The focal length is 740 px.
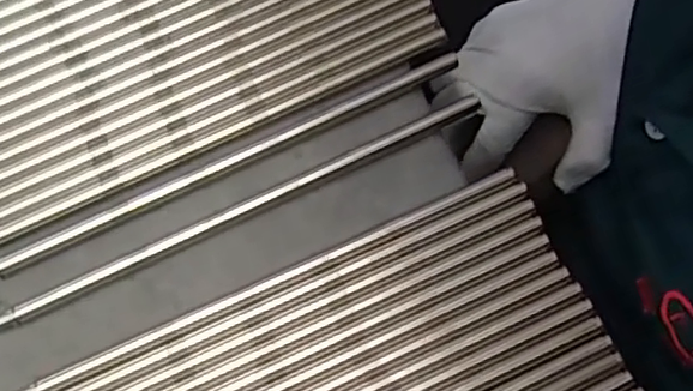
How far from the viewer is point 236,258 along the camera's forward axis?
312 mm

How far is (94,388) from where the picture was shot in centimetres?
29.4

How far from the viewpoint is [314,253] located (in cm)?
31.2

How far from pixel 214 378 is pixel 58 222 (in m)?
0.094

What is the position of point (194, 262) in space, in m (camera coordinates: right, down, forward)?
(-0.064, 0.028, 0.311)

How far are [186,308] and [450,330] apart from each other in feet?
0.359

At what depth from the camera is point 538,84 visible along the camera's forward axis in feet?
1.229

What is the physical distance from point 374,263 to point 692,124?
0.135m

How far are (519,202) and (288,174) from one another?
0.100 metres

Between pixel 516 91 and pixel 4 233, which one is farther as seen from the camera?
pixel 516 91

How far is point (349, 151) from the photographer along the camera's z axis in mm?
322

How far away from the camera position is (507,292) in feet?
1.016

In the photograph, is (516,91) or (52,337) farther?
(516,91)

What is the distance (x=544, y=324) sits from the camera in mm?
307

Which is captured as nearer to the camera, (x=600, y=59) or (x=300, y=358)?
(x=300, y=358)

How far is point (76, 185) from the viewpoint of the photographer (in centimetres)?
31.3

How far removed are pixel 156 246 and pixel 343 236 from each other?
7.9 centimetres

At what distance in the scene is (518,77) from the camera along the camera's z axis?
377mm

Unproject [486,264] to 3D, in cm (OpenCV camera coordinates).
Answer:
(5.9, 2.9, 31.2)

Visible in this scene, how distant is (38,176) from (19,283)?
4.6 cm

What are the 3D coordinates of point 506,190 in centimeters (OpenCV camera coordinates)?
(6.9, -0.2, 31.9)
